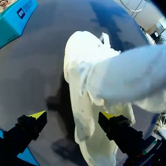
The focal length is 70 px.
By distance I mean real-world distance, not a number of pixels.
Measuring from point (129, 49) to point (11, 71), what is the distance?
42.0 centimetres

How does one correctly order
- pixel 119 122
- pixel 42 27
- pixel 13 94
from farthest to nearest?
pixel 42 27 → pixel 13 94 → pixel 119 122

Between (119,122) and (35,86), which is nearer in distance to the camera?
(119,122)

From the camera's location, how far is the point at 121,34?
0.690 ft

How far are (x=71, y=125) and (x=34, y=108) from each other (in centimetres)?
10.8

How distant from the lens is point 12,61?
6.10 inches

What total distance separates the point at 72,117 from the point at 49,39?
232 mm

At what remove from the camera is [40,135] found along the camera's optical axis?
5.71 inches

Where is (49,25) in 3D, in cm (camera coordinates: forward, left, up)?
(18.2, 10.8, 20.8)

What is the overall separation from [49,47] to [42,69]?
0.220ft

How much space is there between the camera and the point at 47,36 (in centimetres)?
17.7

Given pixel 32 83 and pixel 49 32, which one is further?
pixel 49 32

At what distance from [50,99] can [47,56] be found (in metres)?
0.112

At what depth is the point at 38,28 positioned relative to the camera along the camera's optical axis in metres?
0.176

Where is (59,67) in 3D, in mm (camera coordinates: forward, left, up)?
(172, 56, 39)

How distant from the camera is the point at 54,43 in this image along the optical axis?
177 mm

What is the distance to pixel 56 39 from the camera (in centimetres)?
17.9

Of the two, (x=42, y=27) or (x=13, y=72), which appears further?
(x=42, y=27)

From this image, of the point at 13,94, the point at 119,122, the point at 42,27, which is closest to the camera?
the point at 119,122

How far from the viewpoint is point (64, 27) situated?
0.610 feet

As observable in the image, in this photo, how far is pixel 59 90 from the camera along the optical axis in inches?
6.55

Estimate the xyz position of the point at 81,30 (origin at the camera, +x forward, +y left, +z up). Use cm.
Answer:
(19.1, 0.0, 16.7)

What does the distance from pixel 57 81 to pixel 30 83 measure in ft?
0.254
